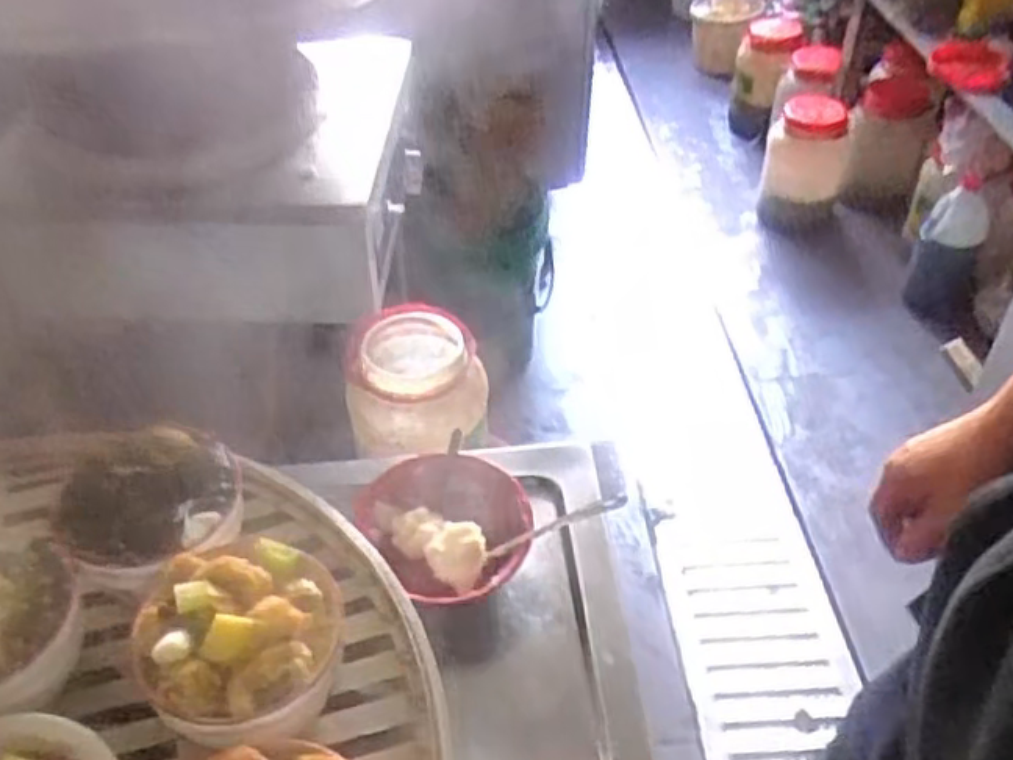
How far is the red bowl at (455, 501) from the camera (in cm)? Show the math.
Edge pixels: (354, 522), (534, 522)
True size ≈ 17.8 cm
Apparent size = 534 − 354 = 180 px
Focal length ≈ 950 px
Distance from the camera = focal length × true size ÷ apparent size = 950 × 17.8 ÷ 180 = 93.9 cm
